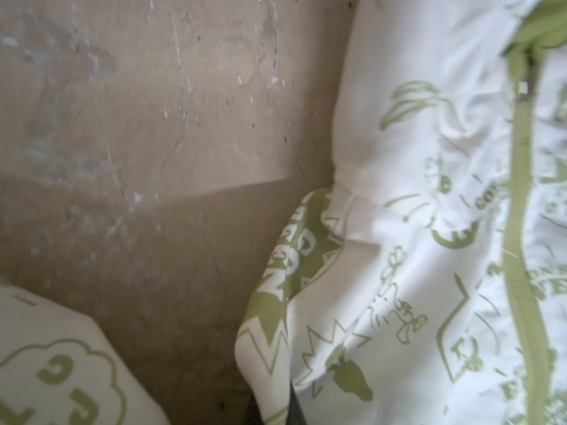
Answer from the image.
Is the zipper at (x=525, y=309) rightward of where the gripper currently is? yes
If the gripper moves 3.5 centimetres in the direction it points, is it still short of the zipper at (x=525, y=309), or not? yes
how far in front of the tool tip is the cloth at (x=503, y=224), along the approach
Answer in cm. 5.8
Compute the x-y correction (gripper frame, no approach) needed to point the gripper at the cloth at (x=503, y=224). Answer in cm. 11.3 to the right, 3.4 up
